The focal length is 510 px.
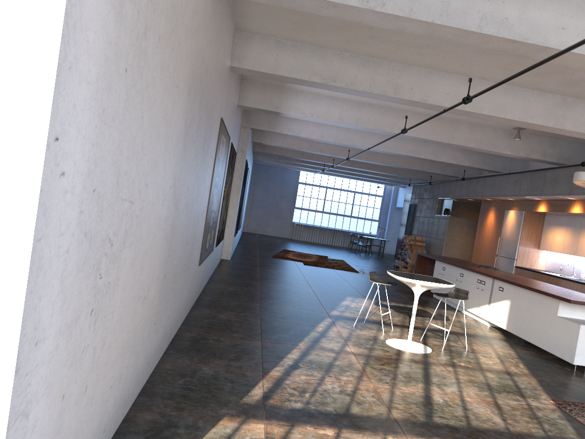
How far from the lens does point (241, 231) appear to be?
21.8 meters

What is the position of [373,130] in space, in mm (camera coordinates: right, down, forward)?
(1245, -2092, 10534)

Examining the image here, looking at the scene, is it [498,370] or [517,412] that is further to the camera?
[498,370]

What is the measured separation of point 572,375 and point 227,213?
8.57 meters

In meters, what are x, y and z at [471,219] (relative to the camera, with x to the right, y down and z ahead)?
(5.16, -0.37, 16.57)

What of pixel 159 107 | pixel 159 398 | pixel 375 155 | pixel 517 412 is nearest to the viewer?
pixel 159 107

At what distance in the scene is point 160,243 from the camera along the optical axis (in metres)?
3.85

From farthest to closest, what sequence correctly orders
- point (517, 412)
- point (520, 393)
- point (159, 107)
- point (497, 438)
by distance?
point (520, 393) > point (517, 412) > point (497, 438) > point (159, 107)

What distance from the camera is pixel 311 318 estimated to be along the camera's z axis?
7619 mm

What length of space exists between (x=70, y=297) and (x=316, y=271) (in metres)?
11.7

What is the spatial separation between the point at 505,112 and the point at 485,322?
3983 millimetres

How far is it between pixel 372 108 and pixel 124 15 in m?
8.69

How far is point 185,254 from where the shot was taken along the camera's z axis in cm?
545

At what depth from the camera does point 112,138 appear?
7.31ft

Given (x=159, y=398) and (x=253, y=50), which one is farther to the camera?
(x=253, y=50)

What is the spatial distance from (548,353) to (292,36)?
6107 millimetres

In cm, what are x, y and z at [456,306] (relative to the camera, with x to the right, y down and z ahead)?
(308, 164, 1097)

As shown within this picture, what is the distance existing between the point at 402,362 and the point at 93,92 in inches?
196

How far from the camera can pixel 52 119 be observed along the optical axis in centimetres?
159

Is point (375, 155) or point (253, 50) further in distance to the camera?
point (375, 155)

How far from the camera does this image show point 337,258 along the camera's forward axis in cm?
1909

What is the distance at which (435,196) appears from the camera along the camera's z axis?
1785 centimetres

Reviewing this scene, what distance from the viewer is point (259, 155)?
20531mm
